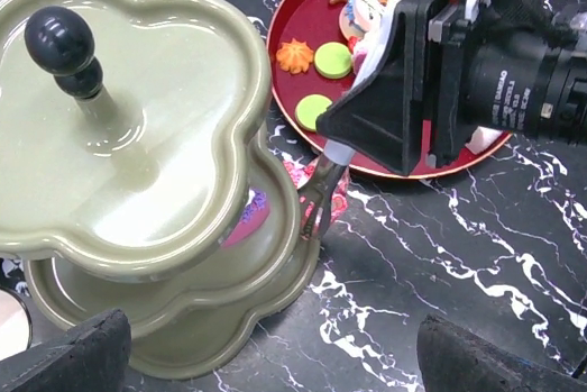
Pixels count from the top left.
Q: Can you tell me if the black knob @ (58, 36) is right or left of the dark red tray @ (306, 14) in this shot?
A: left
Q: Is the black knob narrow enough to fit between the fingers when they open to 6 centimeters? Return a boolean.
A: true
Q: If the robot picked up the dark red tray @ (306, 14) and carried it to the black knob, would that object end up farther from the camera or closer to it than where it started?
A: closer
